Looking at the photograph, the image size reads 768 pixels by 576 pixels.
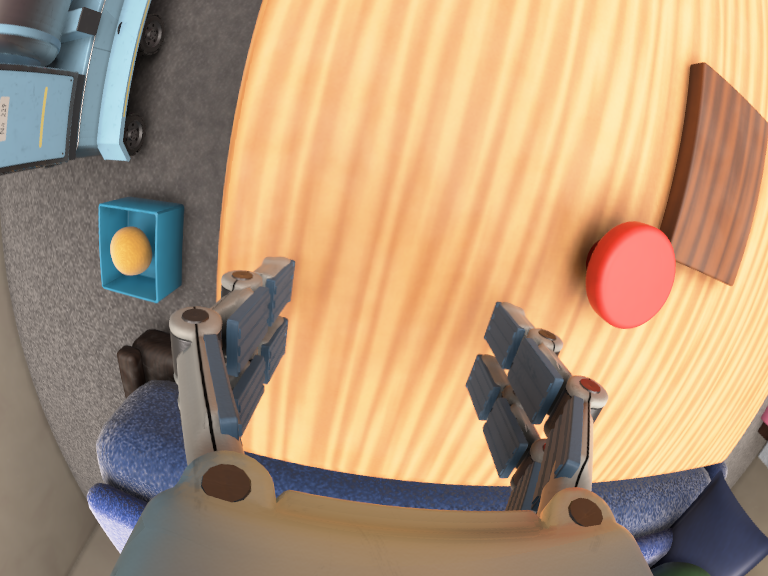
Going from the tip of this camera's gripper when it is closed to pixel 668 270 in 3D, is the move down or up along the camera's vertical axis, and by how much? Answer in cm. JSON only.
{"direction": "up", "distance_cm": 3.2}

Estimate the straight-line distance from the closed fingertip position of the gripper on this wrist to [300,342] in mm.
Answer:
69

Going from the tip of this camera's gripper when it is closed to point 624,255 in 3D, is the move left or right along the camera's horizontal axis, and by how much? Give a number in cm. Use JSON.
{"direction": "right", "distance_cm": 11.2}

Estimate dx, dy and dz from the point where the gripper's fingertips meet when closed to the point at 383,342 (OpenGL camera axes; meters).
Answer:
(-0.002, -0.007, -0.048)

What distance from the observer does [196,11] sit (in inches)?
26.27

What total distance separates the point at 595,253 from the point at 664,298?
0.05 metres

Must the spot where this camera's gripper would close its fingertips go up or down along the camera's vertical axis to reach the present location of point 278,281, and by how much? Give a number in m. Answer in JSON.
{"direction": "up", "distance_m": 0.025}

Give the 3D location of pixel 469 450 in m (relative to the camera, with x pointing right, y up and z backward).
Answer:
(0.060, -0.114, -0.227)

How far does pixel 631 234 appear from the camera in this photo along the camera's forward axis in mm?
137

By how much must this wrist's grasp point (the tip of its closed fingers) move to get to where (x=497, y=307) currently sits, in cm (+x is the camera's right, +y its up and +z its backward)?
(4.9, 1.4, -0.5)

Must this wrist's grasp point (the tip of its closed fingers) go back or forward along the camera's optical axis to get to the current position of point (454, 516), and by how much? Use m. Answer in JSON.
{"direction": "back", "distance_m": 0.097}

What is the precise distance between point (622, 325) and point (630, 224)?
0.169 feet

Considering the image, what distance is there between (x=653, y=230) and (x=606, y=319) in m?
0.05

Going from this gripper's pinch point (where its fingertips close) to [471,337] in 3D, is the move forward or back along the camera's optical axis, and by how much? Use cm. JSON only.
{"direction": "forward", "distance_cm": 4.7}

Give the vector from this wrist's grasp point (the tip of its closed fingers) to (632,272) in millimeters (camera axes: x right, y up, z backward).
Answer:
(119, 31, 4)

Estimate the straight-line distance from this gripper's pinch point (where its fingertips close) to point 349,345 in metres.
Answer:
0.05

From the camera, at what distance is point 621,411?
220 millimetres

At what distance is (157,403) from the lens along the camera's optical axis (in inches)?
26.79

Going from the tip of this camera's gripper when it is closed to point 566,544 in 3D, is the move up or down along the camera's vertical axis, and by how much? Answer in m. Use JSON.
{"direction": "down", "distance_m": 0.018}

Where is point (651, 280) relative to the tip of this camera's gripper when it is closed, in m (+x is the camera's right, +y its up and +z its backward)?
(0.134, 0.027, 0.003)
